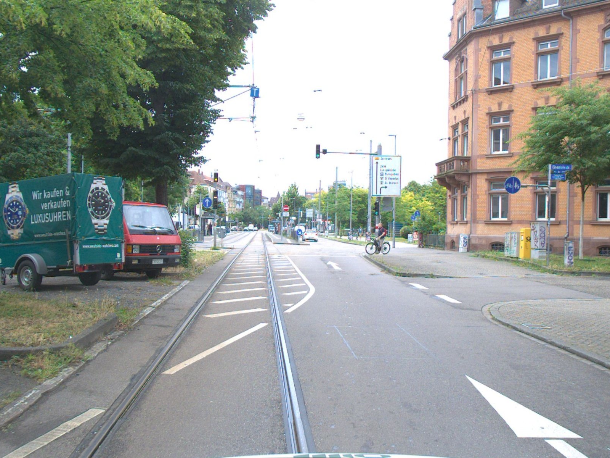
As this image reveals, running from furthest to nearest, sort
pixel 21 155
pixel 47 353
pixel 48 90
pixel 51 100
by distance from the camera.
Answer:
pixel 21 155 > pixel 51 100 > pixel 48 90 > pixel 47 353

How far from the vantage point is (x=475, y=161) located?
121ft

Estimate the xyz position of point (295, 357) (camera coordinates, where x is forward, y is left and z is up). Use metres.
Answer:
(7.36, 0.12, -1.46)

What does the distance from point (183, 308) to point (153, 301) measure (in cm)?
94

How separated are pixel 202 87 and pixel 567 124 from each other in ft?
48.3

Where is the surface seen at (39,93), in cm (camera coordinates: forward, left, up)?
(911, 392, 191)

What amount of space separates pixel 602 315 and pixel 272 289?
7370mm

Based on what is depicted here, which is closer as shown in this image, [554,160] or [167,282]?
[167,282]

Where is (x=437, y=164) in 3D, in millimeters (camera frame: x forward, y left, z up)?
(41227, -8892, 4099)

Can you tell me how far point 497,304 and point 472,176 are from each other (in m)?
25.3

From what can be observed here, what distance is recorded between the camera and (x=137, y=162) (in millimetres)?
18015

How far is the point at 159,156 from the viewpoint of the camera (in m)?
17.8

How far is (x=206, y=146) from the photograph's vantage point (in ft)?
62.2

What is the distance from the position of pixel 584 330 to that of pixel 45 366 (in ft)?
25.1

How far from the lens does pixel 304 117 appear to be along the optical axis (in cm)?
3914

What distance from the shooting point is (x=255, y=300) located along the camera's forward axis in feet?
41.7

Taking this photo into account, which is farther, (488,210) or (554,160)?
(488,210)

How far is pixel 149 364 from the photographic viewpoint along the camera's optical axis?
22.6 feet

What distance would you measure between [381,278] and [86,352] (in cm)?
1299

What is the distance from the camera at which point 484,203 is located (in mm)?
36385

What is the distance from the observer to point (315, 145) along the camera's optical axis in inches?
1478

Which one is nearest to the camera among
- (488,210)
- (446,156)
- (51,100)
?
(51,100)

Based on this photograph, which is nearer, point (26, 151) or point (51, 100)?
point (51, 100)
